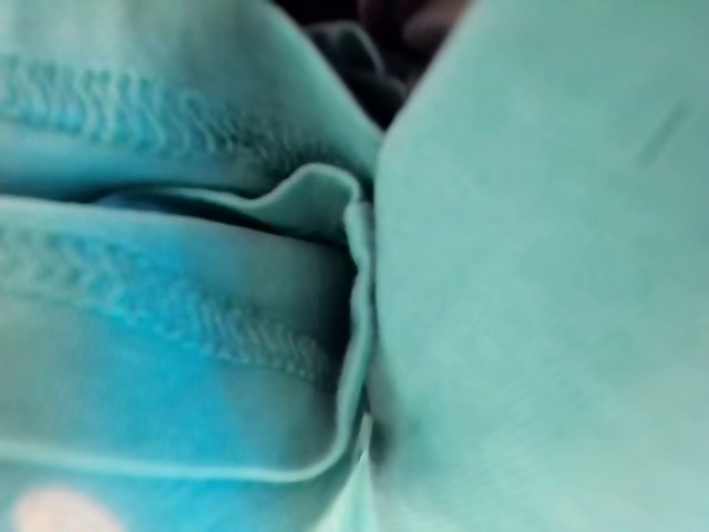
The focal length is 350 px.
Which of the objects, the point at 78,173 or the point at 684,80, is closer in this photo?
the point at 684,80

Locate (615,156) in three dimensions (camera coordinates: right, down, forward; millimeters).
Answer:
(21, -11, 29)

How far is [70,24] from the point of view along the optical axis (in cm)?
4.7

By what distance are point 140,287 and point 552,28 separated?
5.4 cm

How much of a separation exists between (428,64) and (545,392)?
57 mm

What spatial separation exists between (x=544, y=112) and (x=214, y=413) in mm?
52

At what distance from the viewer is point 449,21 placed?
0.197 feet

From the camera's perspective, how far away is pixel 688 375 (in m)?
0.03

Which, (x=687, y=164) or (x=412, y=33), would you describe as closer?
(x=687, y=164)

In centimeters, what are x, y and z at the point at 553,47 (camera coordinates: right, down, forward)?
(1.6, -2.0, 2.9)

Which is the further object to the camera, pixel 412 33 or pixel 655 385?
pixel 412 33

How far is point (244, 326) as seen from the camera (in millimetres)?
52

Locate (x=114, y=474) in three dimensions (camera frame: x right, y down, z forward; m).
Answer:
(-0.032, 0.024, 0.044)

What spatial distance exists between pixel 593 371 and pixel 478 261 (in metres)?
0.01

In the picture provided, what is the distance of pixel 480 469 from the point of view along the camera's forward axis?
0.138ft

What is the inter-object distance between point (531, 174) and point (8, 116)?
0.222 ft

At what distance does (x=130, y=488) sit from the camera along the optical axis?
0.04 m

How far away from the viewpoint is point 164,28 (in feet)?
0.16

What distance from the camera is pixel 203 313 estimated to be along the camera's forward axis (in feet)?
0.16

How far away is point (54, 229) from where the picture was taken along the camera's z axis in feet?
0.15

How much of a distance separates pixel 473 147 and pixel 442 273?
0.045 ft
